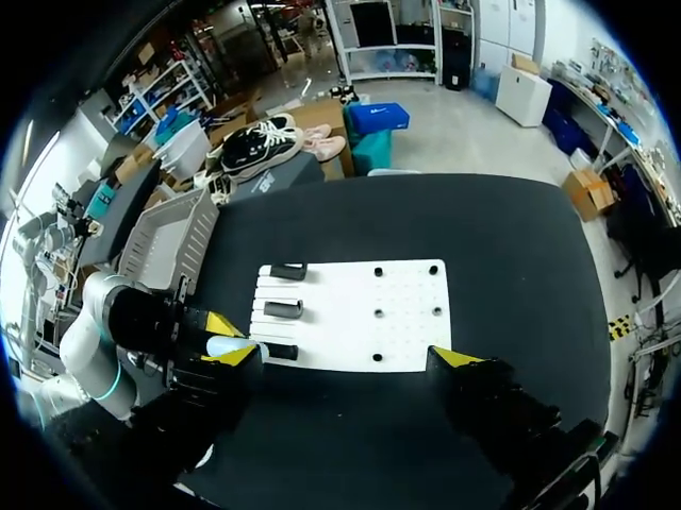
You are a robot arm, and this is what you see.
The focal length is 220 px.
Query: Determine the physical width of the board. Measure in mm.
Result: 158 millimetres
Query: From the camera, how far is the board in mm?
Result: 304 millimetres
